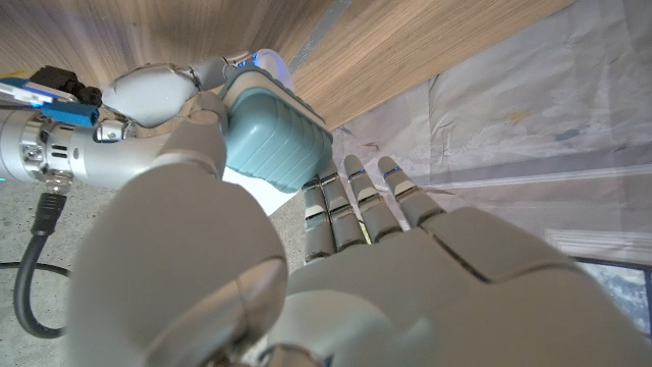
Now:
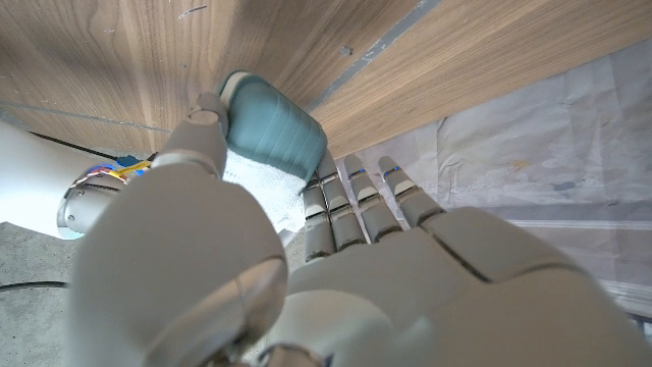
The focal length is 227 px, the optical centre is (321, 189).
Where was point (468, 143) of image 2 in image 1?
[462, 99]
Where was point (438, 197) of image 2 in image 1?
[431, 162]
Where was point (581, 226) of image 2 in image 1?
[584, 177]
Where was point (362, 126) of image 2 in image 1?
[348, 91]
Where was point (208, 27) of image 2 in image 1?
out of view
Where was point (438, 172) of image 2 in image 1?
[431, 136]
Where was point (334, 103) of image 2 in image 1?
[315, 63]
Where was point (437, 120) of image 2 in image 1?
[429, 79]
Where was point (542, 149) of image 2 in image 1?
[543, 97]
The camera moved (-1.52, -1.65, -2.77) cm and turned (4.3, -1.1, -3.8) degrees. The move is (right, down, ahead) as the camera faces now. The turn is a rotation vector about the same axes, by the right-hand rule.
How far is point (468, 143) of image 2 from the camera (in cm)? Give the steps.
Match in image 1: (462, 99)
Lens distortion: small, but non-square pixels can throw off triangulation
Estimated depth ≈ 42.9 cm
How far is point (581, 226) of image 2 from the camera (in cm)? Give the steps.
Match in image 1: (584, 177)
Lens distortion: small
Corrected for the turn = (584, 177) rotated by (-4.3, 1.1, 3.8) degrees = (595, 212)
Disparity in x = 595 − 581 = 14 px
Pixels from centre = 595 − 321 = 274 px
Depth = (focal length × move right − pixels from centre × move ahead) / disparity = (227 × (-1.52) − 274 × (-2.77)) / 14 = (-345.04 − (-758.98)) / 14 = 413.94 / 14 = 29.6 cm
